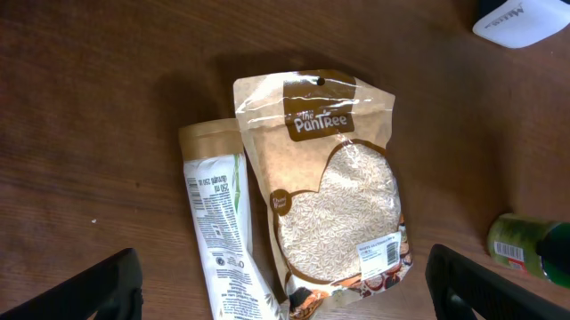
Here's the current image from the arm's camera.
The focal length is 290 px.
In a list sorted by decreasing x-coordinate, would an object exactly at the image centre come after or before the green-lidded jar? after
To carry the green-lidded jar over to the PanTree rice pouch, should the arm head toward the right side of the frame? no
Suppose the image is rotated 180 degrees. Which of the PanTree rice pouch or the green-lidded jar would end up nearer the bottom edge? the PanTree rice pouch
